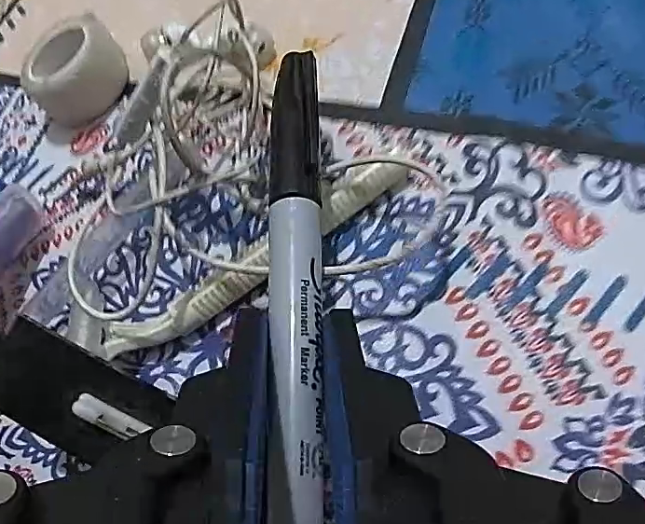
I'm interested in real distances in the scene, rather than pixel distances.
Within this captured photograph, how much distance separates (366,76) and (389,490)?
134 mm

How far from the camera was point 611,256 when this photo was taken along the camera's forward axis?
13.1 centimetres

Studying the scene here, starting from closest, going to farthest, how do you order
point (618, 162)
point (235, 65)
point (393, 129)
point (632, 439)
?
1. point (632, 439)
2. point (618, 162)
3. point (393, 129)
4. point (235, 65)

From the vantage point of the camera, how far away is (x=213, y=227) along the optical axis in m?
0.165

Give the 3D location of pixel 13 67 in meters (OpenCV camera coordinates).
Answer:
(-0.146, -0.089, 0.233)

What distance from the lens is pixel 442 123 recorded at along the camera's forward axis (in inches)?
6.27

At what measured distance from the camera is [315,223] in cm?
12.8

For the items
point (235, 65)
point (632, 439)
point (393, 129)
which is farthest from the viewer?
point (235, 65)

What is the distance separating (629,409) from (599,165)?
0.212 ft

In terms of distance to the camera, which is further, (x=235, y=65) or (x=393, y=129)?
(x=235, y=65)

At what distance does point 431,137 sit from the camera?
158 millimetres

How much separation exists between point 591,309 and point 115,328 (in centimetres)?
12.6

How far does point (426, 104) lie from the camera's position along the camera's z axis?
16.4 cm

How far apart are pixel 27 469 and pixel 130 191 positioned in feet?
0.311

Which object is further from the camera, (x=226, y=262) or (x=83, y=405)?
(x=226, y=262)

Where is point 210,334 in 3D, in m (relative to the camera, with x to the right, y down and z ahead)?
(-0.030, 0.020, 0.152)

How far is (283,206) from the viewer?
0.421 feet

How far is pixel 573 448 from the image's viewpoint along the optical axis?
117 mm

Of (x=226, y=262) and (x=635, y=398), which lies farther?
(x=226, y=262)

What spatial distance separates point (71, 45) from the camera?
0.192 metres

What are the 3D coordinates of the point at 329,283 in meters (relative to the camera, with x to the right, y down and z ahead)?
(0.002, 0.006, 0.149)

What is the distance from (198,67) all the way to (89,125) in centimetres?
4.9

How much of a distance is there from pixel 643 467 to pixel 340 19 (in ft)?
0.548
